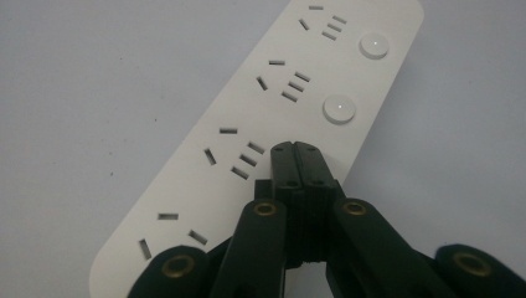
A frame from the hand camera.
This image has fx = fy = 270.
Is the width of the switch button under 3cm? Yes.
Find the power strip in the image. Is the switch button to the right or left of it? Right.
